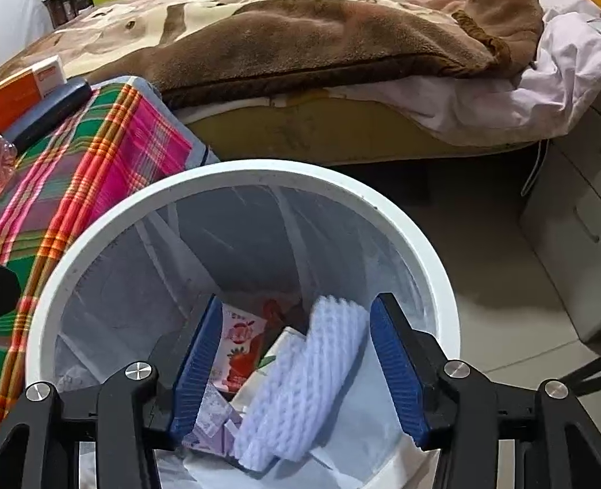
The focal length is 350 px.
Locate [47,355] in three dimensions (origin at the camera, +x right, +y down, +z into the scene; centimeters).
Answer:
(-14.3, 6.7, 15.8)

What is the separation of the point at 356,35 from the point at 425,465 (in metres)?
0.58

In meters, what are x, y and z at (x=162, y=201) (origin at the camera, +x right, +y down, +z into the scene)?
(-0.097, -0.029, 0.235)

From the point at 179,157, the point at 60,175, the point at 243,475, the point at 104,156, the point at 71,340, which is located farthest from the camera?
the point at 179,157

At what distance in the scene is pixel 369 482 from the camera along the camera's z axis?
11.2 centimetres

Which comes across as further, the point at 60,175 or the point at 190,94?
the point at 190,94

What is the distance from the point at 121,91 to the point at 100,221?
0.780 feet

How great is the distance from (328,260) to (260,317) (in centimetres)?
9.3

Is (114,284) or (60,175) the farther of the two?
(60,175)

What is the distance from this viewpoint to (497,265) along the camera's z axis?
741 mm

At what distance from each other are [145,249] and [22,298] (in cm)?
10.1

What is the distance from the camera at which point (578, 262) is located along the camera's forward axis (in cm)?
57.7

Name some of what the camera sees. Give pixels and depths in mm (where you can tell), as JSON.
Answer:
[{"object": "purple drink carton", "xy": [212, 420], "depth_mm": 222}, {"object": "white bin", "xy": [244, 173], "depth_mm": 238}, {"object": "bed", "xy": [330, 34], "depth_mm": 517}, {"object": "lilac foam net", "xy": [301, 386]}]

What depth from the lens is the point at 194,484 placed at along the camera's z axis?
0.647 ft

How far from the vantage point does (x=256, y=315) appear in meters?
0.29

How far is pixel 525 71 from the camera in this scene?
18.16 inches

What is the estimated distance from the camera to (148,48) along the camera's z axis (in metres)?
0.56

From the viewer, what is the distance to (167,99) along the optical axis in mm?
540
